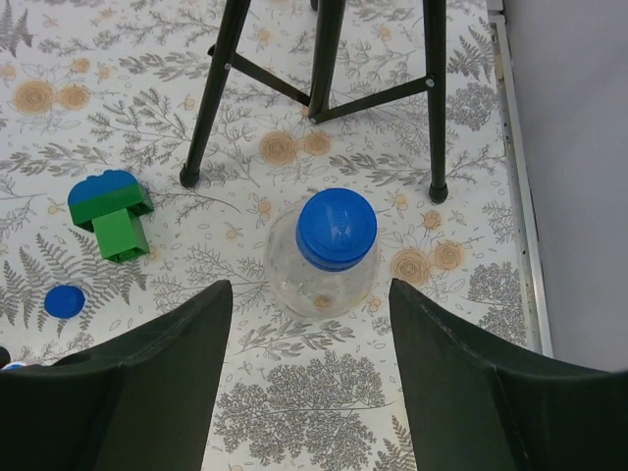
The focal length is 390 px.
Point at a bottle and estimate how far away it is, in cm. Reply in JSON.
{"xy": [321, 254], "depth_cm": 14.3}
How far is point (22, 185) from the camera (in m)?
0.379
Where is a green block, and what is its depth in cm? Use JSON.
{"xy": [121, 237], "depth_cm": 34.0}
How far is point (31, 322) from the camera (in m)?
0.351
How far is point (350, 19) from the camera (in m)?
0.443
